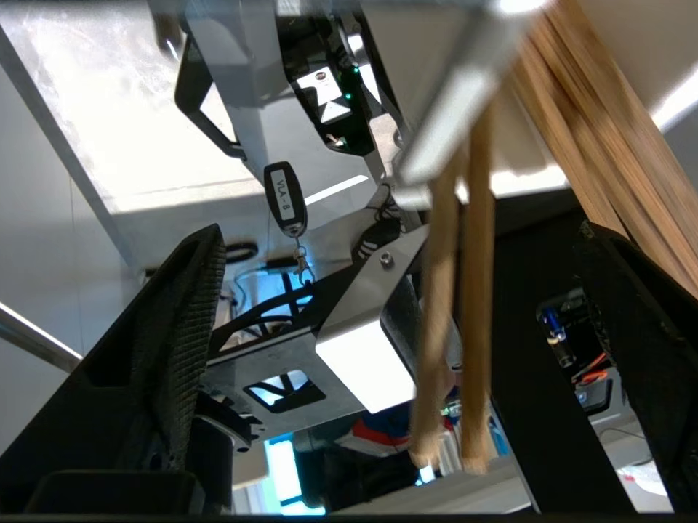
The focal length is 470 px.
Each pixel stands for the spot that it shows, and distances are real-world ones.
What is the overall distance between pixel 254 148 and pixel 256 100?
0.083m

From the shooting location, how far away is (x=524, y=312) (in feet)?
0.941

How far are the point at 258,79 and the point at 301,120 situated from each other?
0.089 meters

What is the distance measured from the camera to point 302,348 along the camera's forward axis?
34.9 cm

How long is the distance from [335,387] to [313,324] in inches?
3.21

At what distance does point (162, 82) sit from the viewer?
831 millimetres

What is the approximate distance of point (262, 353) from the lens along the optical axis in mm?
350

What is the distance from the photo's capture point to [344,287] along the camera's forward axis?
34.8 centimetres

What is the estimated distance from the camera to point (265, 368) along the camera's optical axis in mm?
364

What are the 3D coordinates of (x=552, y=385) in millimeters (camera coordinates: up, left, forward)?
(-69, -114, 261)

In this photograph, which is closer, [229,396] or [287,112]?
[229,396]

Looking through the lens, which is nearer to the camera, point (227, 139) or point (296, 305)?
point (296, 305)

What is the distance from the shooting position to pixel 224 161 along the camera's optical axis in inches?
41.19

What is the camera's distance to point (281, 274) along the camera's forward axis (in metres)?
1.457

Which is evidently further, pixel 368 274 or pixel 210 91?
pixel 210 91

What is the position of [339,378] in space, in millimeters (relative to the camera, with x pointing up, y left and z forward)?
(-94, 7, 380)

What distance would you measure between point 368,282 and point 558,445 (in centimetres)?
16.0

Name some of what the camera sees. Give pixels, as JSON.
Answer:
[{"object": "spoon handle", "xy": [456, 94]}]
